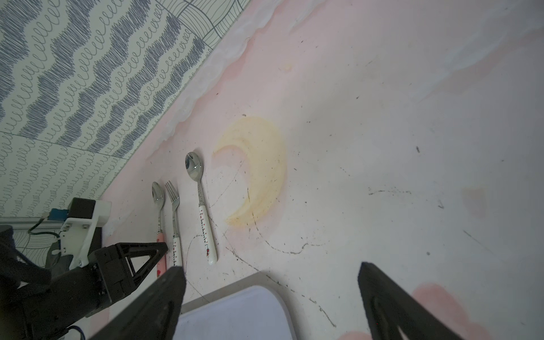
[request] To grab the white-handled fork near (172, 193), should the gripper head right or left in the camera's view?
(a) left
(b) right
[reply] a
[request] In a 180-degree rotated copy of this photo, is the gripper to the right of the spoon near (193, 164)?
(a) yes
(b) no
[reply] b
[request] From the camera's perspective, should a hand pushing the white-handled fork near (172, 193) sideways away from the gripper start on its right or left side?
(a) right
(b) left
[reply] a
